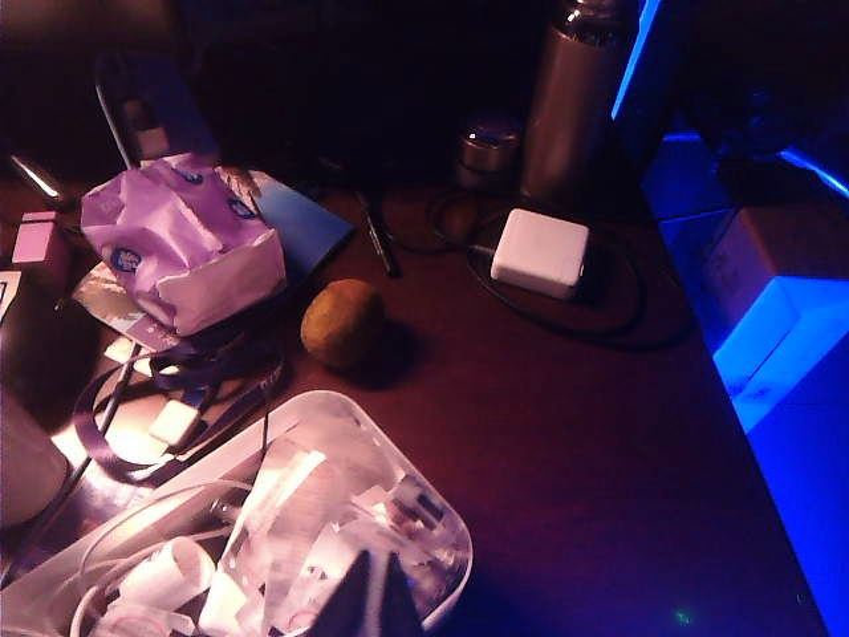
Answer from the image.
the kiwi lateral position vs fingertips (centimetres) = left: 6.4
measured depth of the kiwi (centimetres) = 44.9
